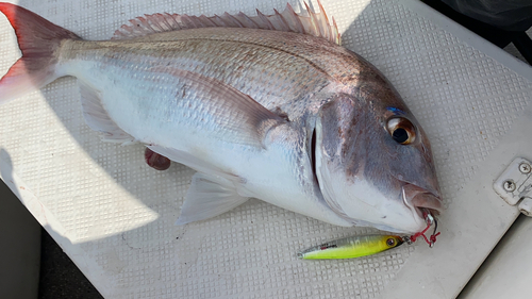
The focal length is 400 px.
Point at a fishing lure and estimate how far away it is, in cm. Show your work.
Pixel: (366, 244)
Endpoints: (298, 256), (436, 229)
Span in pixels = √((436 − 298)² + (256 − 229)²) = 141 px
True span ≈ 13.0 cm
Distance from the camera = focal length × true span / span in pixels = 400 × 13.0 / 141 = 36.9 cm
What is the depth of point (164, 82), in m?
0.359
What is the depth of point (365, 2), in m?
0.440
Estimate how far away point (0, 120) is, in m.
0.450
